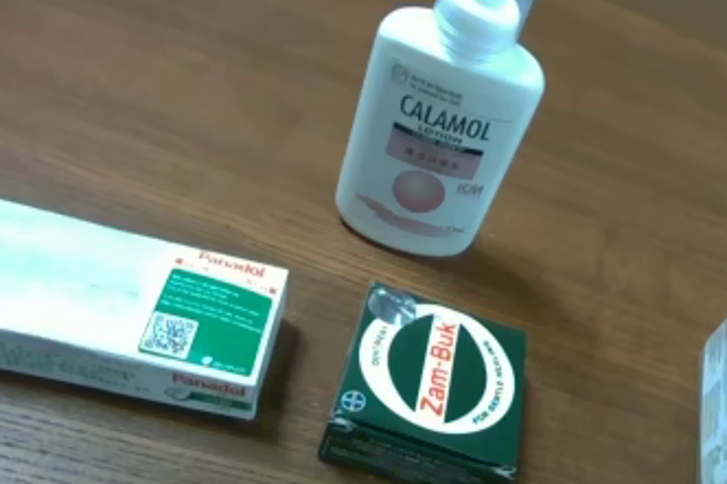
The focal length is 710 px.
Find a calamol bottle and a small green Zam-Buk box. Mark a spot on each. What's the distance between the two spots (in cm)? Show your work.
Calamol bottle: at (436, 130), depth: about 25.8 cm
Small green Zam-Buk box: at (425, 379), depth: about 23.8 cm
Gap across the image: about 8.9 cm
Depth gap = 25.8 - 23.8 = 2.0 cm
Distance = sqrt(gap across the image^2 + depth gap^2) = sqrt(8.9^2 + 2.0^2) = 9.1 cm
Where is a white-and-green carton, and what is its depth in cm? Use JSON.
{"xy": [58, 292], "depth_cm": 21.2}
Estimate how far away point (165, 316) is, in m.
0.217
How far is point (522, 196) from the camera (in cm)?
36.3
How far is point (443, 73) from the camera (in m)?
0.241
